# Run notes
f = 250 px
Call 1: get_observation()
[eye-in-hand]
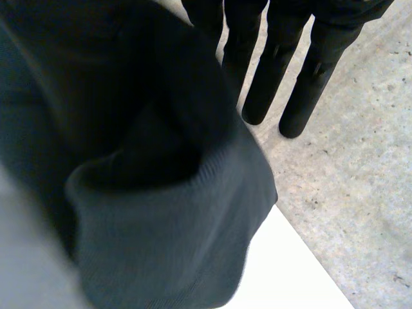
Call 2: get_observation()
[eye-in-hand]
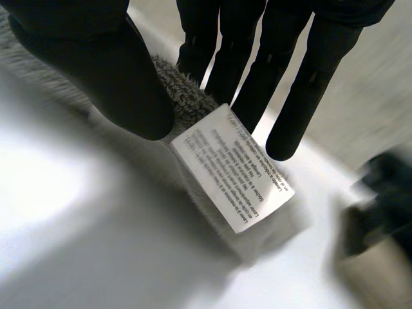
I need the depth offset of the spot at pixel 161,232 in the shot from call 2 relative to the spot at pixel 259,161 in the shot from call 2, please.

6.7 centimeters, approximately.

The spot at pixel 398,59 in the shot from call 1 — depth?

53.9 centimeters, roughly.

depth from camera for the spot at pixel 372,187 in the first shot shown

The spot at pixel 372,187 in the first shot shown sits about 53.1 centimeters away.

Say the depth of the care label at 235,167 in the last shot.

Approximately 10.8 centimeters.

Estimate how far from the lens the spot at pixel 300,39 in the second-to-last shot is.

Around 62.6 centimeters.

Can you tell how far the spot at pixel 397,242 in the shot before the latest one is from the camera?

About 50.3 centimeters from the camera.

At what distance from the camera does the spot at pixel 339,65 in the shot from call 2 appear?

It's 51.6 centimeters away.

